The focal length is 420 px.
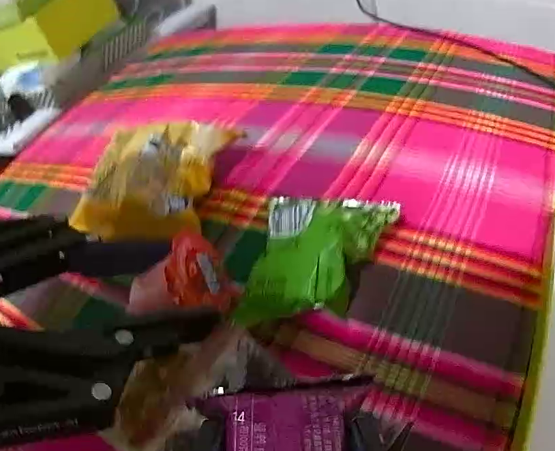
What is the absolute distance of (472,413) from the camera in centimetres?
14.6

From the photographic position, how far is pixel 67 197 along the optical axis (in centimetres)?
34.0

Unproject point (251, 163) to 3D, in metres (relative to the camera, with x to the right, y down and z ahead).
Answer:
(-0.019, -0.044, 0.297)

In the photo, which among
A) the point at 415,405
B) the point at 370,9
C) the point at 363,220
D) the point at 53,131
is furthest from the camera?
the point at 370,9

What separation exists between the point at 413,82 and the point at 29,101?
557 mm

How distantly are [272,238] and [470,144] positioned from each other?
16.3cm

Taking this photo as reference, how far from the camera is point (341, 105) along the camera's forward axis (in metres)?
0.332

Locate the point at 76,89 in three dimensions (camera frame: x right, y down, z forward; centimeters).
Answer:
(-30.5, -22.5, 57.5)

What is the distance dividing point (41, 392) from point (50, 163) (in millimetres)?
352

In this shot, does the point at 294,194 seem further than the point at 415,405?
Yes

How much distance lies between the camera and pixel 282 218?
0.211m

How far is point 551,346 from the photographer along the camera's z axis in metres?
0.152

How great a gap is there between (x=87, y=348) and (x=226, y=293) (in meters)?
0.071

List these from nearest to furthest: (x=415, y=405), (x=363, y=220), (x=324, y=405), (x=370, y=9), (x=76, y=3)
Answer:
(x=324, y=405) < (x=415, y=405) < (x=363, y=220) < (x=76, y=3) < (x=370, y=9)

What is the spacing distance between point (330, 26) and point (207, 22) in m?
0.426

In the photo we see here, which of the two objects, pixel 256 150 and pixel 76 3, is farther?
pixel 76 3

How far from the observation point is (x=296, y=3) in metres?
0.713

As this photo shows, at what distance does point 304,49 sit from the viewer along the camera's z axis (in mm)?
440

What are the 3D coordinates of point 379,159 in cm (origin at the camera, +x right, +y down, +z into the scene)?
(6.6, -4.6, 27.2)

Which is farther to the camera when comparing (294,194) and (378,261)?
(294,194)

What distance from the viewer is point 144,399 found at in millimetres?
172

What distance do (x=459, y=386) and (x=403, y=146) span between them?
0.566 ft

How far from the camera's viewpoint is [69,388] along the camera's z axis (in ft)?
0.402
